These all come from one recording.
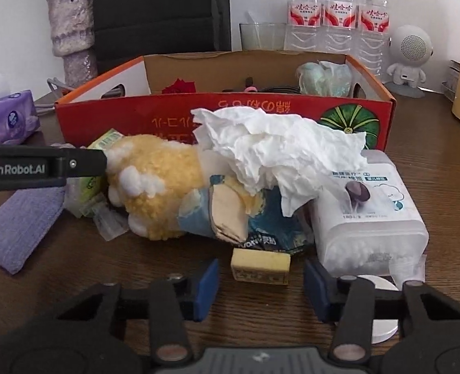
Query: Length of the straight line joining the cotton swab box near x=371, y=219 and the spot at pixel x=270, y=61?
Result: about 33.7 cm
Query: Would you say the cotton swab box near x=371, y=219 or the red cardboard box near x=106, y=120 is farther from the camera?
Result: the red cardboard box
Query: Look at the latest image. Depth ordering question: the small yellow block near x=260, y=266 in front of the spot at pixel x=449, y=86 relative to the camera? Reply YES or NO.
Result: YES
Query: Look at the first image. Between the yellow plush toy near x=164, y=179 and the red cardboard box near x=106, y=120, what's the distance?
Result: about 13.5 cm
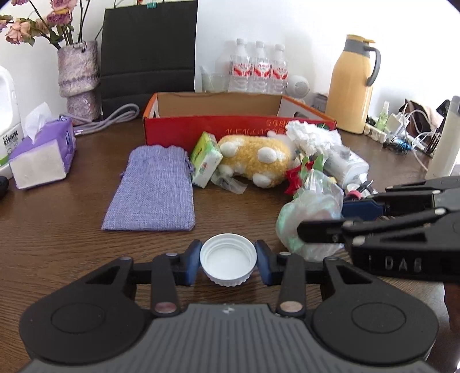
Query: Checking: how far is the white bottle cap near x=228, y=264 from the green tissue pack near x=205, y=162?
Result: about 13.9 cm
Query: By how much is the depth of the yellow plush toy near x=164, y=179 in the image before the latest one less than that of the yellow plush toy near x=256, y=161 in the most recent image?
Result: 7.5 cm
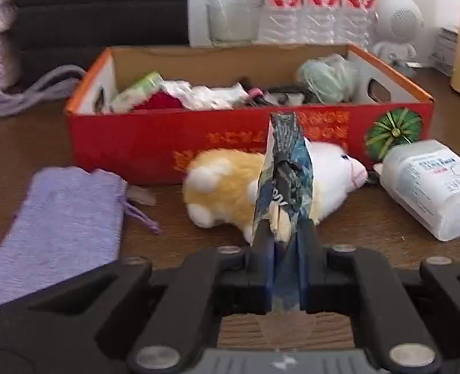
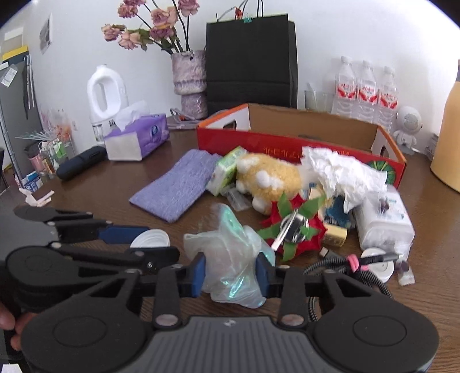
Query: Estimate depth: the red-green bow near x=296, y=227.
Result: about 18.7 cm
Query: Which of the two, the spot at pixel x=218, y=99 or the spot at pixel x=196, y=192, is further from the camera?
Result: the spot at pixel x=218, y=99
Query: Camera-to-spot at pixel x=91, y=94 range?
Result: about 39.6 cm
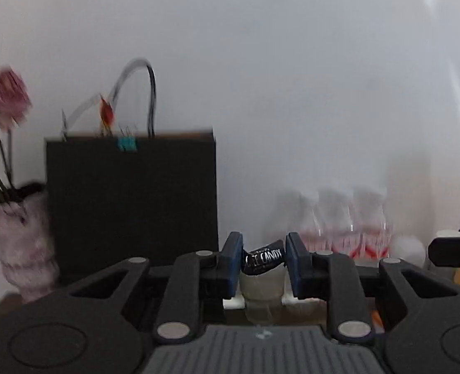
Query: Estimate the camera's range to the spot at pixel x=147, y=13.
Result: about 42.2 cm
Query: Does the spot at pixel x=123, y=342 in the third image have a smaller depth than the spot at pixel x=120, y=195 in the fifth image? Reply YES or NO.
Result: YES
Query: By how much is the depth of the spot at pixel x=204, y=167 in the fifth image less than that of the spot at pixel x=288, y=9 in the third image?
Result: 23.5 cm
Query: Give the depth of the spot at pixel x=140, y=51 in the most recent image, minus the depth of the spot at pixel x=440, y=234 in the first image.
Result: 25.6 cm
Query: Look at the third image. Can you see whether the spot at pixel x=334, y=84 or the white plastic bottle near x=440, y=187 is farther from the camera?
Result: the spot at pixel x=334, y=84
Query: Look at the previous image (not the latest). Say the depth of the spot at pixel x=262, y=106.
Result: about 47.3 cm
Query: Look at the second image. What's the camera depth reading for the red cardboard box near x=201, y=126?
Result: about 30.0 cm
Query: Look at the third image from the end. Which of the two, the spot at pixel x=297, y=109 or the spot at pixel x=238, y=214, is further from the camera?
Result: the spot at pixel x=297, y=109
